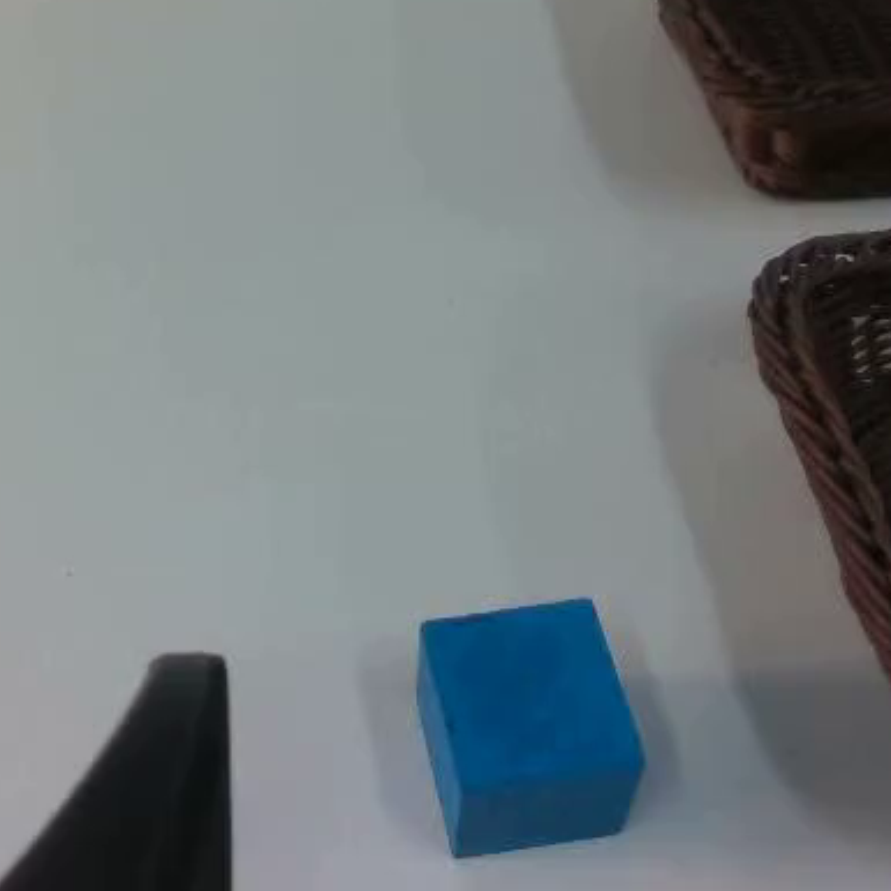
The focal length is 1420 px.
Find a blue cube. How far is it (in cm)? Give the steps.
Pixel: (524, 707)
Edge pixels: (512, 608), (548, 844)
Size in pixels = √((548 − 512)² + (844 − 608)²) = 239 px
Actual size ≈ 6.5 cm
Depth = focal length × actual size ÷ size in pixels = 1420 × 6.5 ÷ 239 = 38.6 cm
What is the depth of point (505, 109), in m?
0.605
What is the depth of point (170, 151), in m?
0.599
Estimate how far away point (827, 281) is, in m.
0.453
